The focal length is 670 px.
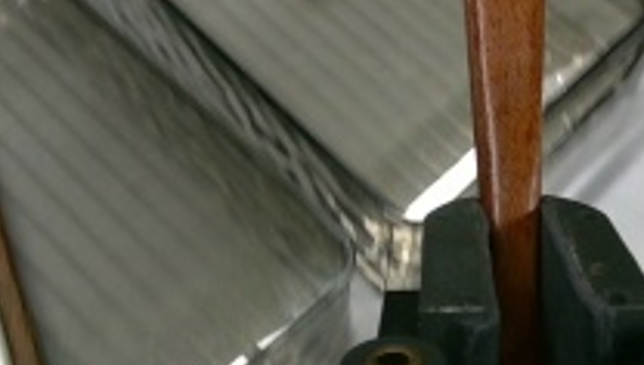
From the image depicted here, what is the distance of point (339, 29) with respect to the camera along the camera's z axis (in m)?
0.29

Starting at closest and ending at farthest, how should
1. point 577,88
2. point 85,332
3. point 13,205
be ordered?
point 577,88 → point 85,332 → point 13,205

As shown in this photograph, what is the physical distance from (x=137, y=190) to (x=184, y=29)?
0.08m

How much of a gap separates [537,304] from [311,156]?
0.10 m

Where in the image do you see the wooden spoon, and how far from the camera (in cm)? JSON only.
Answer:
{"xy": [503, 23], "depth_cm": 9.7}

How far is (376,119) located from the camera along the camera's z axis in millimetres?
269

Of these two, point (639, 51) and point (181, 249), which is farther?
point (181, 249)

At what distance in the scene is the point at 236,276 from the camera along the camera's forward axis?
0.798ft

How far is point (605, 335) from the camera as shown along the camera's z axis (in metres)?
0.07

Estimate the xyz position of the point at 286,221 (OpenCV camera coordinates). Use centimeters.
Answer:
(-1.2, 1.4, 25.0)

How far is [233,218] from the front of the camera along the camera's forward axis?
9.95 inches

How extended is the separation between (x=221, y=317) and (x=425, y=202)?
0.272 ft

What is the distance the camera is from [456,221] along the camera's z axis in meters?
0.10

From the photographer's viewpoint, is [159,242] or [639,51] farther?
[159,242]

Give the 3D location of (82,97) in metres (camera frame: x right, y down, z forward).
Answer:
(-0.089, -0.032, 0.280)

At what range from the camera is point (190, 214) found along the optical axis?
25.5 cm

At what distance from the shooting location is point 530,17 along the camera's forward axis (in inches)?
3.81

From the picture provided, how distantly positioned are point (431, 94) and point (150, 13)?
0.11 m
